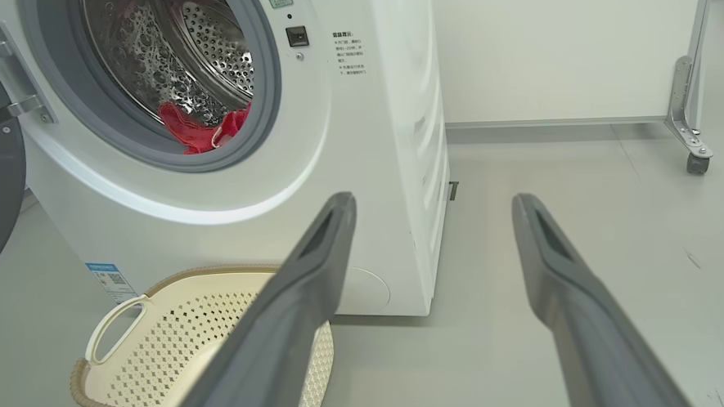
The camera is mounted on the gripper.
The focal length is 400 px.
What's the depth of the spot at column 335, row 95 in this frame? 45.5 cm
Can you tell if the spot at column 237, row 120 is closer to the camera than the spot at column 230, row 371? No
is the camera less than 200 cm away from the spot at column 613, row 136 Yes
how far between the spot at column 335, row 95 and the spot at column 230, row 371 41.6 cm
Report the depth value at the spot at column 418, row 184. 56.6 cm
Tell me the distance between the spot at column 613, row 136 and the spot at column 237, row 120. 99.1 cm
